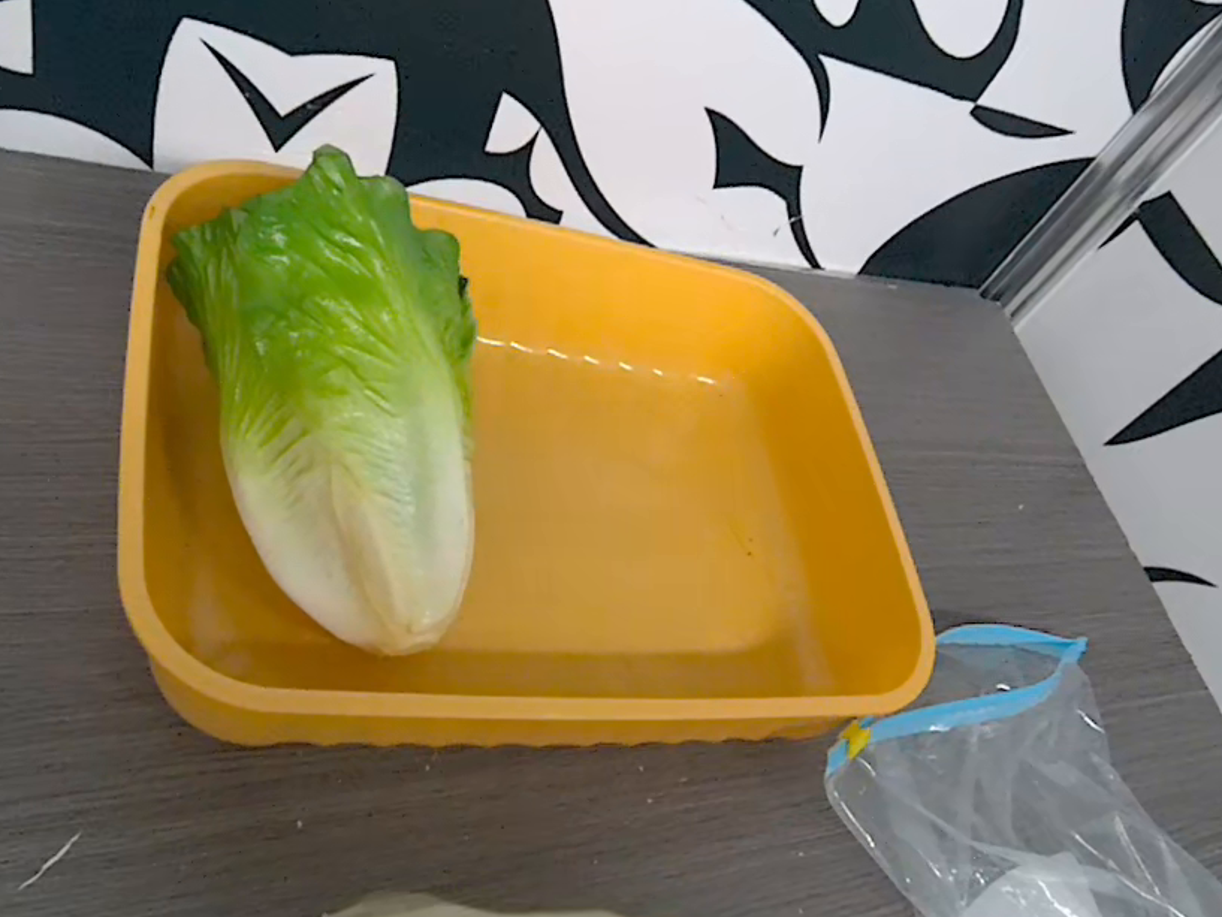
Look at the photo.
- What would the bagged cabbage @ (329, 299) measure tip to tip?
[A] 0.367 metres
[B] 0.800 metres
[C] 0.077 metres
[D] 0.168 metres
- [D]
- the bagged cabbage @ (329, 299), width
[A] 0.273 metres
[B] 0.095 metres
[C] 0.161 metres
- [B]
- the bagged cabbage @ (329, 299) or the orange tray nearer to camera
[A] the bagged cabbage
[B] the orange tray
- [A]
